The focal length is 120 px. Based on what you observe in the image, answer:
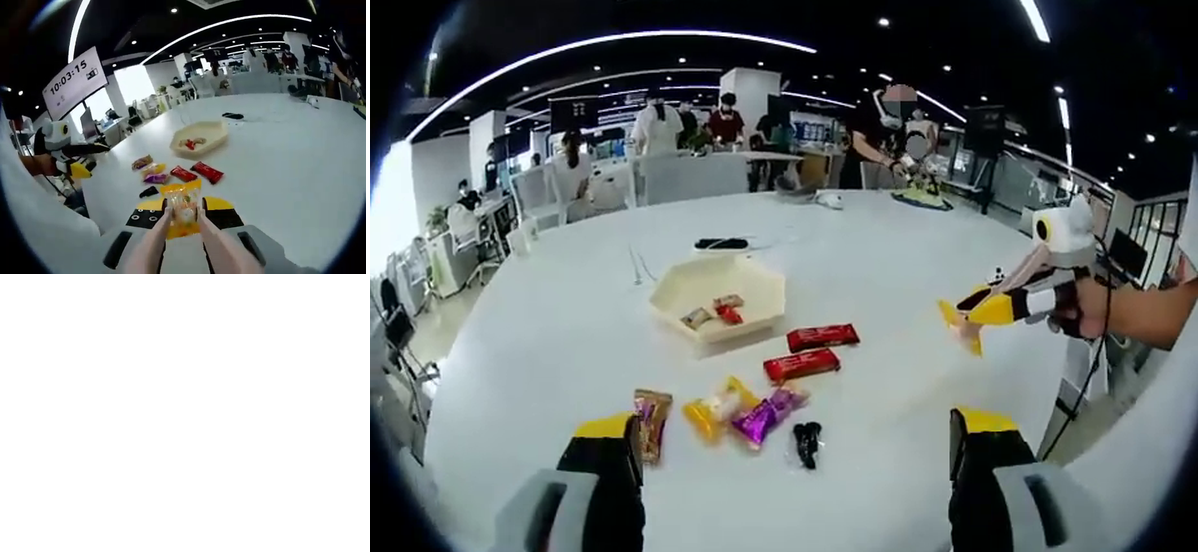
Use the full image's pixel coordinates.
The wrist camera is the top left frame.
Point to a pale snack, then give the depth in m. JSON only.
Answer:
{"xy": [183, 212], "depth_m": 0.108}

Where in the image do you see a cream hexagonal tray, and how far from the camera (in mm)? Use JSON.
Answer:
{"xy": [216, 132], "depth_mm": 449}

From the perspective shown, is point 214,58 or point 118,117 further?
point 118,117

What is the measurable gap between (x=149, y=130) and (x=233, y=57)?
6.574 meters

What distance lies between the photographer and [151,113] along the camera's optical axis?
4.713 m

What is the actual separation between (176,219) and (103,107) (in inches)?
205.23

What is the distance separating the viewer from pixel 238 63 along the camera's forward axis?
4.919m

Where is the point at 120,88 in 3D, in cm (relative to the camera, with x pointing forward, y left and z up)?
(437.1, 283.3, 230.3)

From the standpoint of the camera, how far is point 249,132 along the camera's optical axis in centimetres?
38.5

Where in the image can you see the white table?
[297, 165]

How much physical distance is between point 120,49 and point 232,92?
435.8cm

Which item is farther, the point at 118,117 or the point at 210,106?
the point at 118,117

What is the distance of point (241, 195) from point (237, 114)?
0.408 metres

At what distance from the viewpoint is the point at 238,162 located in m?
0.292

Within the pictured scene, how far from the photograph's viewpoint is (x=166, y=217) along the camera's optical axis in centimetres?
7.1

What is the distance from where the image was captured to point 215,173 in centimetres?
27.5

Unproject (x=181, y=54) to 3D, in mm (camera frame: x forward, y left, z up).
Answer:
(5419, 209, 4756)

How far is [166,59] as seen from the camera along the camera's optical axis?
5619mm

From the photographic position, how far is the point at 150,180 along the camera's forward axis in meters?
0.323

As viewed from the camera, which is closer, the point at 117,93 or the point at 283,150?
the point at 283,150
